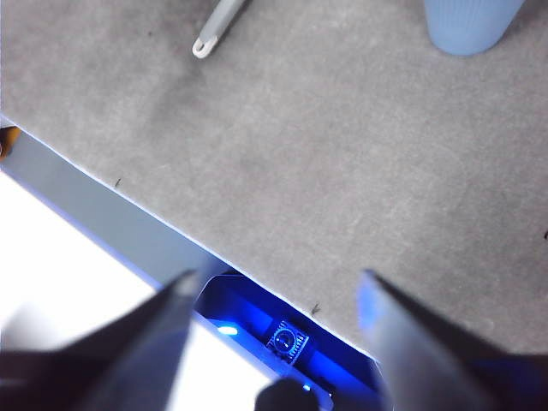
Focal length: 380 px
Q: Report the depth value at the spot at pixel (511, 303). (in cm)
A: Depth: 24.9 cm.
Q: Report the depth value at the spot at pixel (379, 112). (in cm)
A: Depth: 30.5 cm.
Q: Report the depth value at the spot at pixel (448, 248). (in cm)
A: Depth: 26.8 cm.
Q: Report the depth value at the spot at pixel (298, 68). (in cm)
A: Depth: 33.5 cm.
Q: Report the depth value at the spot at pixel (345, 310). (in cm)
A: Depth: 27.8 cm.
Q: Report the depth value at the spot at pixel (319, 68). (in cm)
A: Depth: 32.9 cm.
